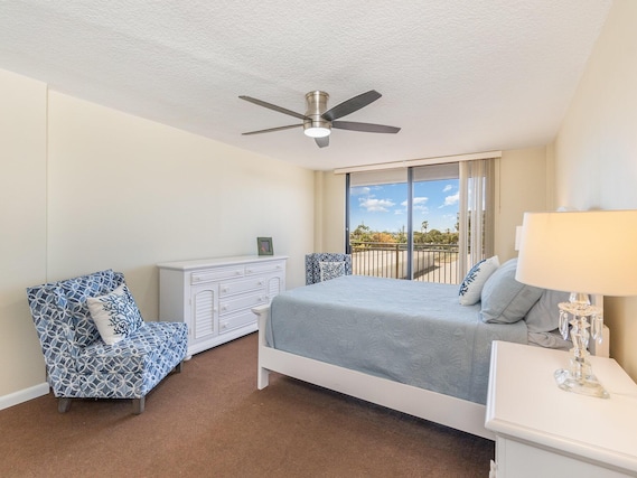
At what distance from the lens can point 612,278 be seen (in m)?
0.86

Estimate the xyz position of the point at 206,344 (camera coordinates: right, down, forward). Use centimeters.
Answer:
(-117, 111, 326)

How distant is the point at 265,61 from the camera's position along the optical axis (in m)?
2.00

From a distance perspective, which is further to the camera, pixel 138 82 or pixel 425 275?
pixel 425 275

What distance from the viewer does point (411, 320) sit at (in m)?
1.91

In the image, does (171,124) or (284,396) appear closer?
(284,396)

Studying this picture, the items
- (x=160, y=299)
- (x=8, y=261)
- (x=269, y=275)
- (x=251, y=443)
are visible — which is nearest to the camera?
(x=251, y=443)

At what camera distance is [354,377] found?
2.06 m

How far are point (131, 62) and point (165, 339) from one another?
1.99 meters

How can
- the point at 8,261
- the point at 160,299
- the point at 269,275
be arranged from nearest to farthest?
the point at 8,261 < the point at 160,299 < the point at 269,275

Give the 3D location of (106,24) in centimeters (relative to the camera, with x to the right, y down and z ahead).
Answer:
(-114, -117, 171)

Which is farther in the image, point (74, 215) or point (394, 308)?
point (74, 215)

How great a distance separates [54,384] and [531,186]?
515 centimetres

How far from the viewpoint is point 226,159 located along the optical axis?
4043mm

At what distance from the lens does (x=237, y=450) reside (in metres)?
1.80

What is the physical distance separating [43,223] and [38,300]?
0.69 metres

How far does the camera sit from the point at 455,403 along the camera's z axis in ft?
5.60

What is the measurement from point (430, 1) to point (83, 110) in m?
2.92

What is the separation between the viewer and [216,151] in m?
3.91

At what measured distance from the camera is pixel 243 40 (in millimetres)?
1805

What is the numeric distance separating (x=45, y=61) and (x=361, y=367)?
296 cm

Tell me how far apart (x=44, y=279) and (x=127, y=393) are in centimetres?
117

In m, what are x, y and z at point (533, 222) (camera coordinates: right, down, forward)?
(0.76, -0.06, 1.04)
